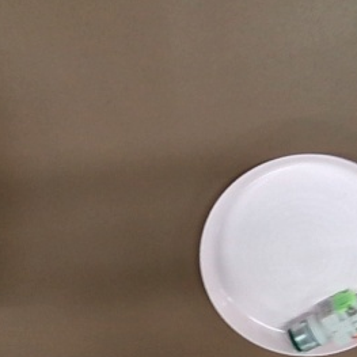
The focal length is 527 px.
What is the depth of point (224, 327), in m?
0.505
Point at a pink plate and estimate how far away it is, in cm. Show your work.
Position in the image: (291, 231)
Endpoints: (299, 156), (319, 355)
Size in pixels = sqrt((319 - 299)**2 + (355 - 156)**2) = 200 px
Actual size ~ 18.1 cm
Depth = focal length * actual size / size in pixels = 527 * 18.1 / 200 = 47.7 cm
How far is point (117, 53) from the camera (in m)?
0.453
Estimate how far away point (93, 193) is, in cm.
49.1
